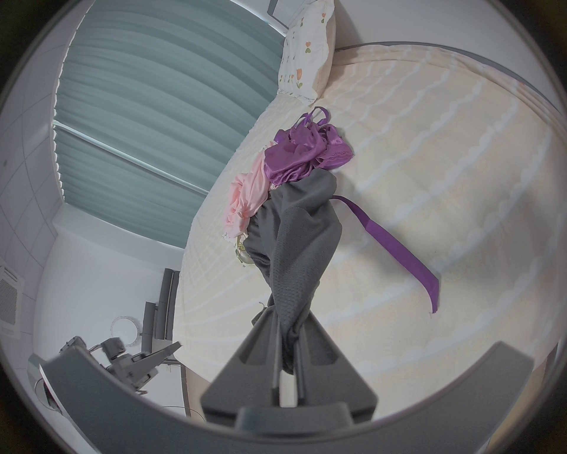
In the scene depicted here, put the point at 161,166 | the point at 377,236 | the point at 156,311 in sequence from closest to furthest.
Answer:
the point at 377,236
the point at 161,166
the point at 156,311

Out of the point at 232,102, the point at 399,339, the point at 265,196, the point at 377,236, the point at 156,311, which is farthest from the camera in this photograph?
the point at 156,311

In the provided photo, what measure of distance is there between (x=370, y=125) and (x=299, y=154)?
157mm

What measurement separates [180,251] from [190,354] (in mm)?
2504

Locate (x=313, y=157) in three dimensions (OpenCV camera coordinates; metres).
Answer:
(0.056, -0.129, 0.264)

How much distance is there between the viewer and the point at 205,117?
1140 mm

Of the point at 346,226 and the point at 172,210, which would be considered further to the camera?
the point at 172,210

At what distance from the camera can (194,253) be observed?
102.5 cm

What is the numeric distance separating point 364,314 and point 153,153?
2075mm

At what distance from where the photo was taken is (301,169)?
0.274 m

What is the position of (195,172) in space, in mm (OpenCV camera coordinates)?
(-1008, -637, 1567)

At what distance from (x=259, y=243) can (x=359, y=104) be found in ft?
1.333

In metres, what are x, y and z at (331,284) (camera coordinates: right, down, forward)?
(0.072, 0.085, 0.215)

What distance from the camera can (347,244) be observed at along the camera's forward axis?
218 mm

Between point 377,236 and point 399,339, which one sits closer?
point 399,339

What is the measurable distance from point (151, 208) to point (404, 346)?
2.695 m

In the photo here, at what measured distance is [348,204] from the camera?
23.5cm

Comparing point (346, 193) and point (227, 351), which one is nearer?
point (346, 193)

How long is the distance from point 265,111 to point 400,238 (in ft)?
3.786

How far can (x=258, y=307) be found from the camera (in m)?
0.321

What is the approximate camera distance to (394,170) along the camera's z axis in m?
0.189

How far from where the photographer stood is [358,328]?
0.527ft

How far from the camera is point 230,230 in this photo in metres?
0.419
